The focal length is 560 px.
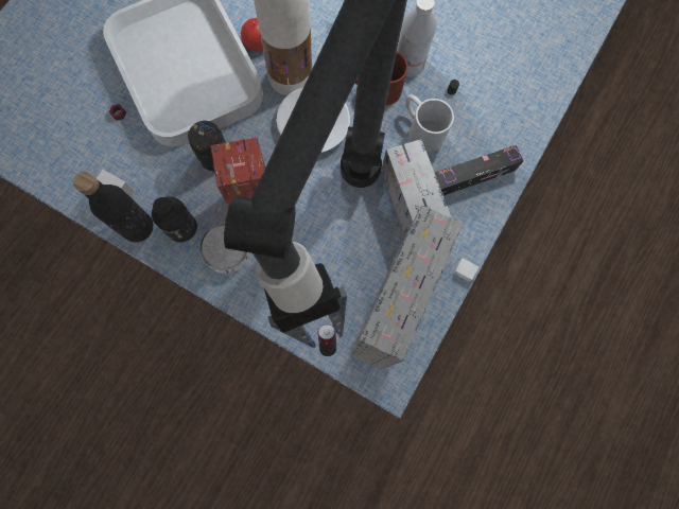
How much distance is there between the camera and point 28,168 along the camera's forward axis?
104.5cm

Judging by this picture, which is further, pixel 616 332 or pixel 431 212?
pixel 616 332

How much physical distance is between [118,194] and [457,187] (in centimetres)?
58.8

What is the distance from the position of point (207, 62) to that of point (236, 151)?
0.355m

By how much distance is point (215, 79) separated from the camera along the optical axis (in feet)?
3.590

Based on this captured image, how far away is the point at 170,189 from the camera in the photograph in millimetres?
1042

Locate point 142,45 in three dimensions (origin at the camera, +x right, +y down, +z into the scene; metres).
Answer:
(-0.393, -0.418, 1.108)

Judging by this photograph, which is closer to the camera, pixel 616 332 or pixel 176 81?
pixel 176 81

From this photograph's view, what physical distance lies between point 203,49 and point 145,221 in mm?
380

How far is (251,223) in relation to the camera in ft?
1.847

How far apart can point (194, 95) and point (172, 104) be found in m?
0.046

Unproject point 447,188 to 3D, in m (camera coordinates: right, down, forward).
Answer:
(0.196, -0.120, 1.008)

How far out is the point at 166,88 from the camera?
3.566ft

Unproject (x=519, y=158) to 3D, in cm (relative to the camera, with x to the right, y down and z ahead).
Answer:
(33.0, -17.6, 102.0)

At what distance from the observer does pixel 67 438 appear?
150.9 cm

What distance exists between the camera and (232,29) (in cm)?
107.6

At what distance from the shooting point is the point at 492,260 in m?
1.653

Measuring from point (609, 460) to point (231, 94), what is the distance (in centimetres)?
137.0

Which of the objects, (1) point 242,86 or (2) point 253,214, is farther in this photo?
(1) point 242,86

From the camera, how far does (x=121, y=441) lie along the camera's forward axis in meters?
1.511

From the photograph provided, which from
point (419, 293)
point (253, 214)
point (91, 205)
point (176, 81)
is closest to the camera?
point (253, 214)

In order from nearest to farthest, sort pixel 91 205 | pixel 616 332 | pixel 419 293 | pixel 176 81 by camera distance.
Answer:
pixel 419 293 < pixel 91 205 < pixel 176 81 < pixel 616 332

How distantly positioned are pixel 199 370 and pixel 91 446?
34.6 cm
